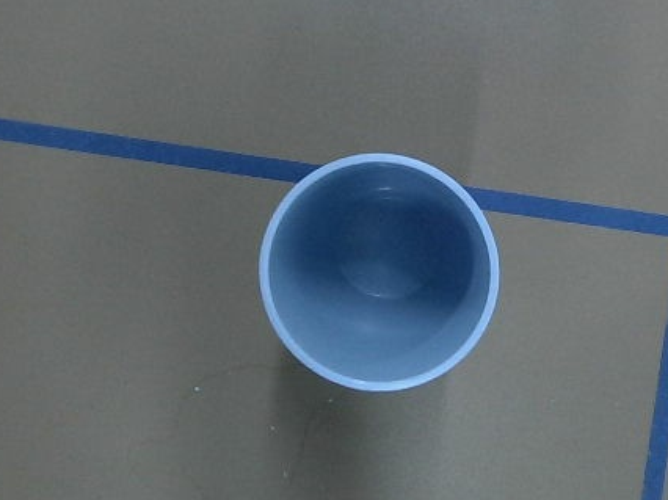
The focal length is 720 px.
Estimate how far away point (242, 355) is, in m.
0.343
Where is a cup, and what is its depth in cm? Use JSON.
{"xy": [378, 257], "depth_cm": 34.4}
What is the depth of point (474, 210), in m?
0.242
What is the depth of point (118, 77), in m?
0.340
